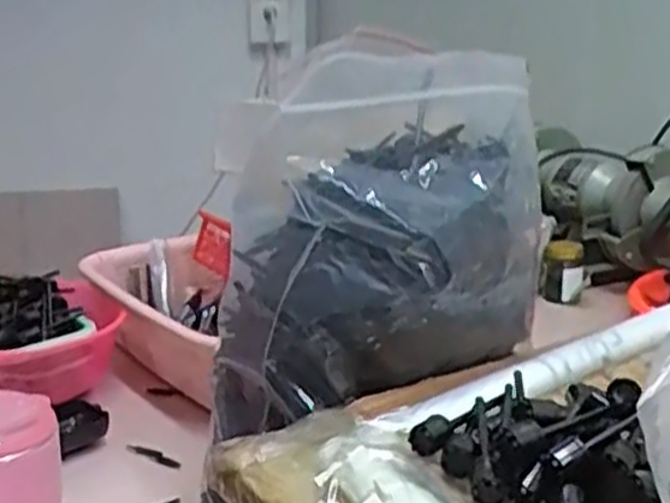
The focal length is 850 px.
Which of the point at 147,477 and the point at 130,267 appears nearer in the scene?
the point at 147,477

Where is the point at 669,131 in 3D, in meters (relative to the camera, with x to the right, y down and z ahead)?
(0.399, -0.143, 1.025)

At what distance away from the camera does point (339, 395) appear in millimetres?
483

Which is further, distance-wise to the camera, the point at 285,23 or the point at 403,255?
the point at 285,23

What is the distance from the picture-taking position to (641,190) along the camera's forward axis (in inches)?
39.82

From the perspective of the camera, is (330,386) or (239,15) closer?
(330,386)

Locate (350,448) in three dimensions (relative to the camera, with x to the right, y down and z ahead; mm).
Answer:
(7, 86, 369)

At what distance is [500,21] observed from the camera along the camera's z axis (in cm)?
116.7

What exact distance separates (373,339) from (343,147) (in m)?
0.156

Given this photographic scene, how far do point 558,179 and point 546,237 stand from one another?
0.355ft

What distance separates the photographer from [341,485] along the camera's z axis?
0.358m

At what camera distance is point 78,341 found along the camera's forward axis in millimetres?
707

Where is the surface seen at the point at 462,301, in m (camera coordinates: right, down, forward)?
(0.071, 0.028, 0.476)

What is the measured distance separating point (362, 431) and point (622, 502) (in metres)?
0.116

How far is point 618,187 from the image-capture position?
102.8 centimetres

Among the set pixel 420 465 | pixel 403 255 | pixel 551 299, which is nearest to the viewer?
pixel 420 465

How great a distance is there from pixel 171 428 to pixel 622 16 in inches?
34.85

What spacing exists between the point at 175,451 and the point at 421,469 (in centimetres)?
35.0

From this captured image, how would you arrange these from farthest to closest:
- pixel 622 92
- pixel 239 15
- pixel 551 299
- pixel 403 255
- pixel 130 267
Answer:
pixel 239 15, pixel 622 92, pixel 551 299, pixel 130 267, pixel 403 255

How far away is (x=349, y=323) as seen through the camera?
1.576 feet

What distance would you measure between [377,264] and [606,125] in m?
0.902

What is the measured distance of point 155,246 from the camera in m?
0.894

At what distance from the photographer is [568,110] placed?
125.3 centimetres
